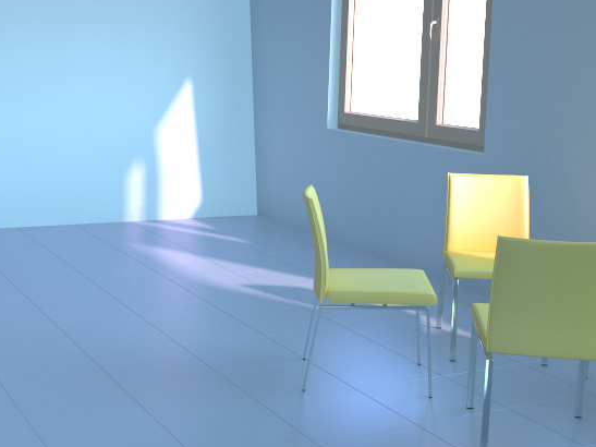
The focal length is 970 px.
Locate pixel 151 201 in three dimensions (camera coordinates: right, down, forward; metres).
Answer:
(-1.02, -0.15, 6.67)

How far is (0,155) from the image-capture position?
20.1 ft

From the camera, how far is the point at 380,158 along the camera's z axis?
568 cm

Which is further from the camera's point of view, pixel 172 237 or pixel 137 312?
pixel 172 237

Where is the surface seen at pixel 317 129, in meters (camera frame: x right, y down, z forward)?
(0.13, -0.61, 6.27)

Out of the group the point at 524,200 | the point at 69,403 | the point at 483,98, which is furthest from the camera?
the point at 483,98

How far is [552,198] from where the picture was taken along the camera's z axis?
454cm

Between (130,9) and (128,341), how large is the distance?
3.20 meters

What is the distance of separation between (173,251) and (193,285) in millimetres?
810

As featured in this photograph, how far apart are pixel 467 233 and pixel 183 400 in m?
1.53

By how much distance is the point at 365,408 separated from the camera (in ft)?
11.2

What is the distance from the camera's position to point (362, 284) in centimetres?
358

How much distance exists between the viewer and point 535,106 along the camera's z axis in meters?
4.59

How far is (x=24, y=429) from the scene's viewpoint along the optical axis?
3076mm

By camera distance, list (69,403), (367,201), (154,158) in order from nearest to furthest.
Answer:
(69,403), (367,201), (154,158)

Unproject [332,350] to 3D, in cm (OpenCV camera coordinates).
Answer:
(14, 52, 401)

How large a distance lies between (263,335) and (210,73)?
3.10 metres

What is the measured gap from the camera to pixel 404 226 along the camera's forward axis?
553cm

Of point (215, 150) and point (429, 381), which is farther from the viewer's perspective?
point (215, 150)

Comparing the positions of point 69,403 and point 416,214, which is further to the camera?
point 416,214

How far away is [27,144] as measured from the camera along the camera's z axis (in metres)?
6.20

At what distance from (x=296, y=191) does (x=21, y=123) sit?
1.88 m

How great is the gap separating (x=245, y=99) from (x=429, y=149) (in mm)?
2073
